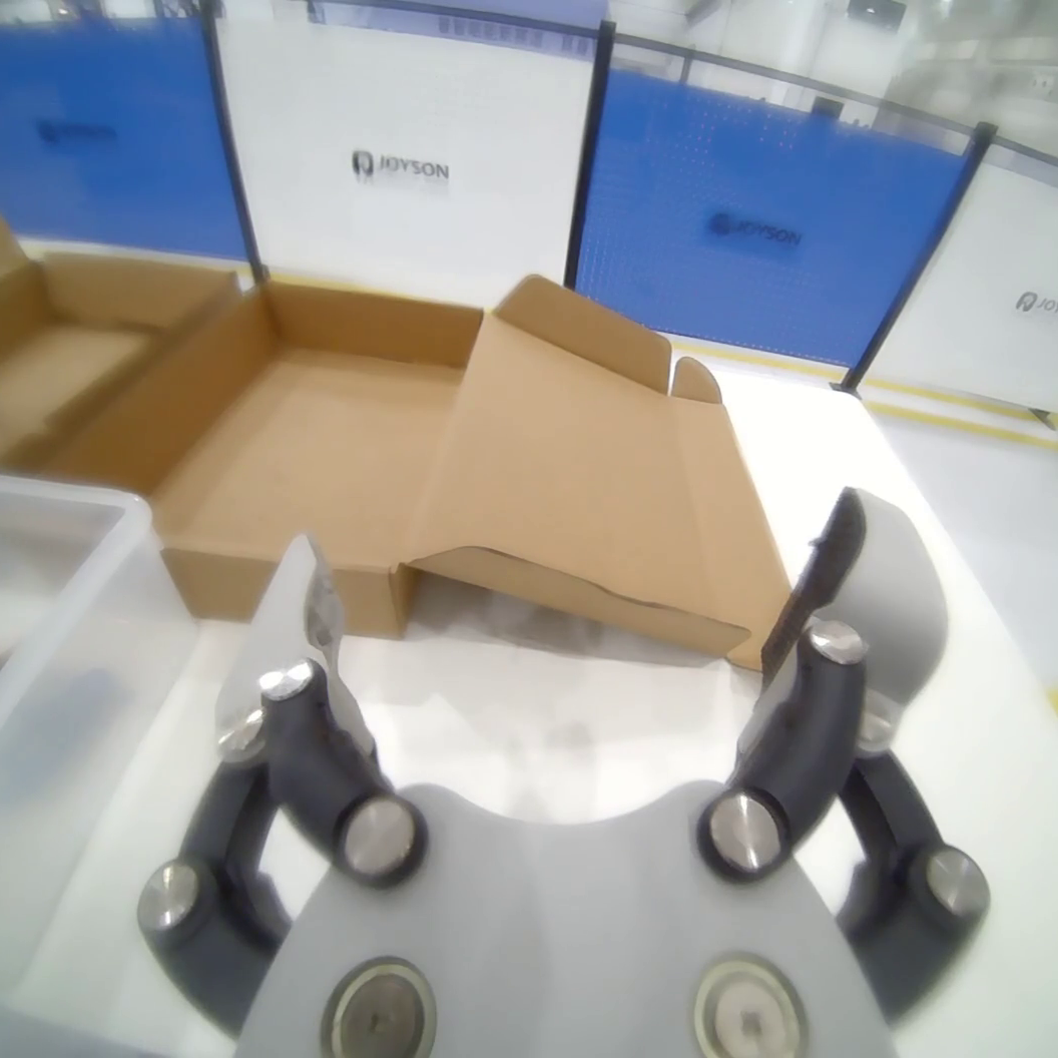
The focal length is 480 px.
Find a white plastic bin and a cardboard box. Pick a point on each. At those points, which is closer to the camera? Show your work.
White plastic bin: at (54, 710), depth ≈ 16.8 cm
Cardboard box: at (522, 450), depth ≈ 34.2 cm
Depths: 16.8 < 34.2
Closer to the camera: white plastic bin
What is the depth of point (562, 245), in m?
2.128
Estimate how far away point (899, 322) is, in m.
2.301
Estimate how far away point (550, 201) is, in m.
2.006
